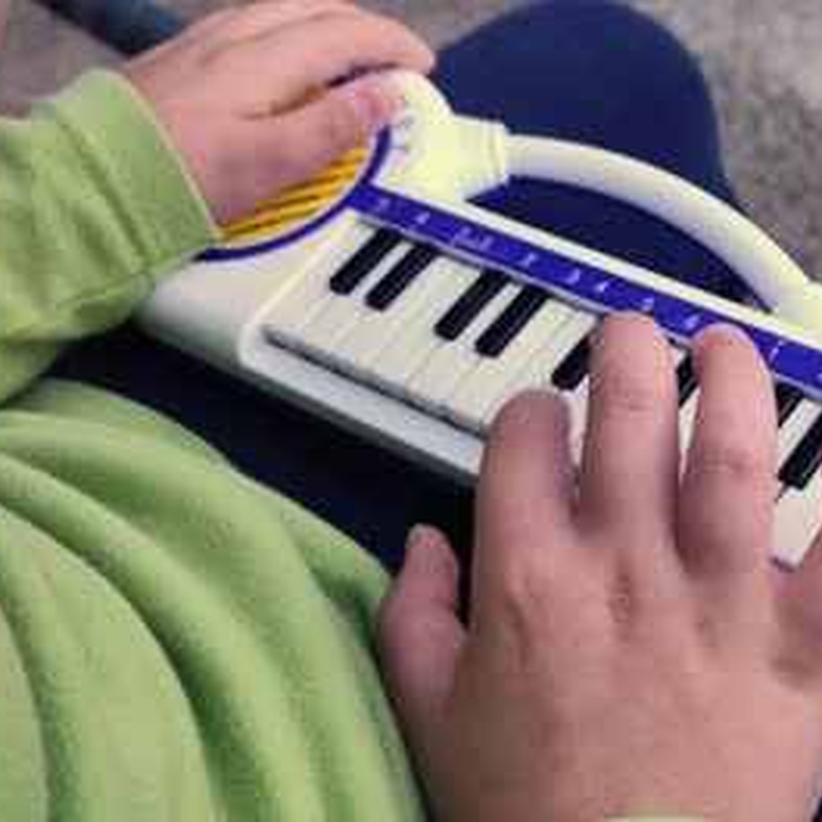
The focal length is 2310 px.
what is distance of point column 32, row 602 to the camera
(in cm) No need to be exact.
52 centimetres
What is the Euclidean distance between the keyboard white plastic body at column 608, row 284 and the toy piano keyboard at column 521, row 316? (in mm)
25 millimetres
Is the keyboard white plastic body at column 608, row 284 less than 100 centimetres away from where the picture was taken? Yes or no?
Yes
